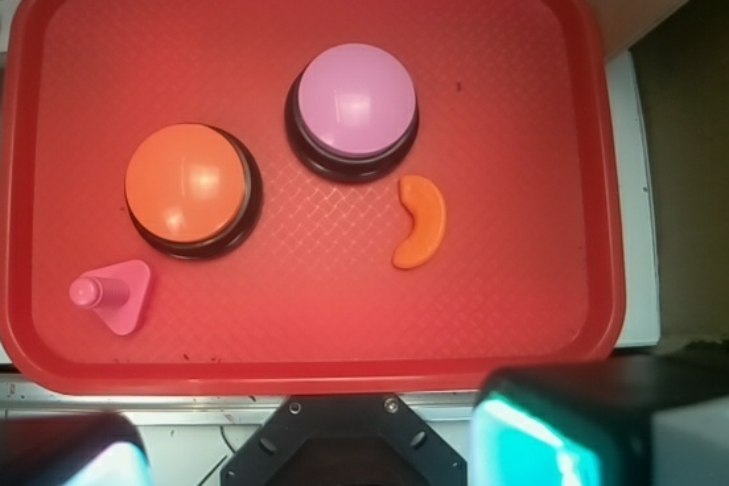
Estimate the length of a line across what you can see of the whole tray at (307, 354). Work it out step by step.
Actual span ≈ 41.6 cm
Edges: (0, 176), (616, 176)
Apparent span = 616 − 0 = 616 px
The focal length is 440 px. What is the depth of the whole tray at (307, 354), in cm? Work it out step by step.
Depth = focal length × actual span / apparent span = 440 × 41.6 / 616 = 29.7 cm
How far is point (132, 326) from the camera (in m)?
0.27
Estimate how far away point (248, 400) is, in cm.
28.5
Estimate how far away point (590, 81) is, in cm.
29.6
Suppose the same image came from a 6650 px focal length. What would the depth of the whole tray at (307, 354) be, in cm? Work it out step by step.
Depth = focal length × actual span / apparent span = 6650 × 41.6 / 616 = 449.1 cm
